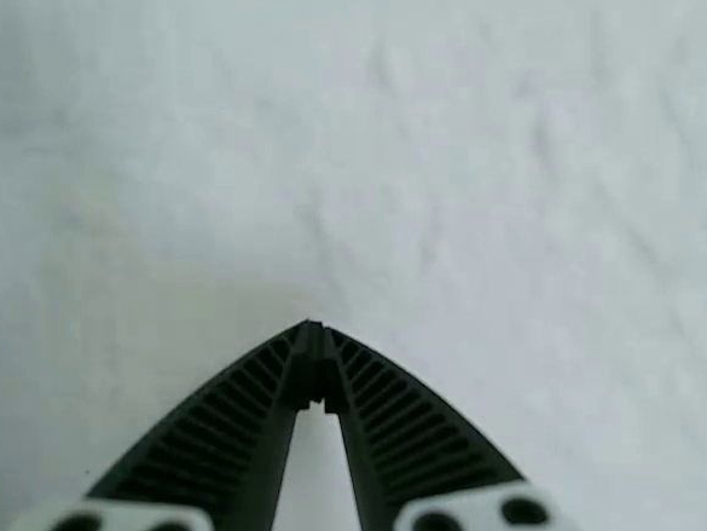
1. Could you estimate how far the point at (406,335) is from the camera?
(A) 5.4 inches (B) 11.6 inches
A
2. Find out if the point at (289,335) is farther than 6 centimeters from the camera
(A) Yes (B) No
A
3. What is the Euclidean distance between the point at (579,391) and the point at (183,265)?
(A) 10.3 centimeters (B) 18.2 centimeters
A
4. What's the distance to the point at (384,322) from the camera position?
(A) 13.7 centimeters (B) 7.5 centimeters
A
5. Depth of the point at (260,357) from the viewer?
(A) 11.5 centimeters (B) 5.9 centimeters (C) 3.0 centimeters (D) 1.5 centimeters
A
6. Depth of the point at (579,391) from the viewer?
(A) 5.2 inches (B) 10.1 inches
A
